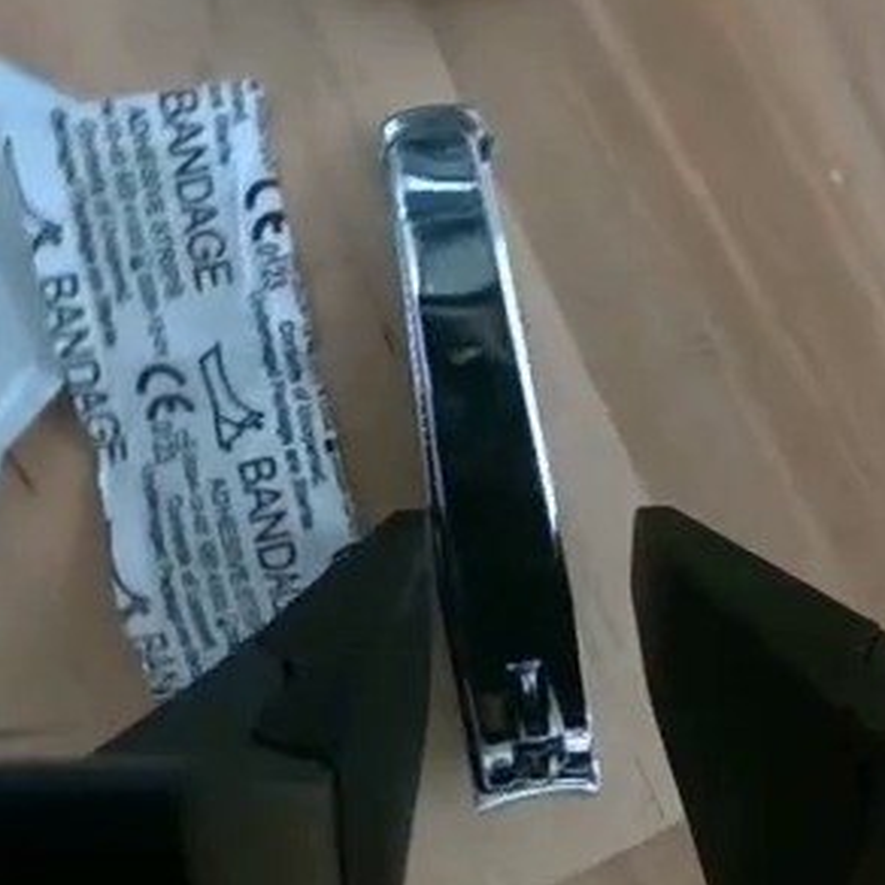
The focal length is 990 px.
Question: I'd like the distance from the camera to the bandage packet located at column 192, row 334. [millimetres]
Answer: 112 millimetres

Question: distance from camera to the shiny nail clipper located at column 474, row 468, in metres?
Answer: 0.110 metres

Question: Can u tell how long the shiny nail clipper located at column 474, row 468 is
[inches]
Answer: 3.1 inches

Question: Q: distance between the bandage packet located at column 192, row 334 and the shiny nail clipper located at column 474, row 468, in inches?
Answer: 1.4 inches

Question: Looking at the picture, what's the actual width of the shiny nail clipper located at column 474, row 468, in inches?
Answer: 0.5 inches

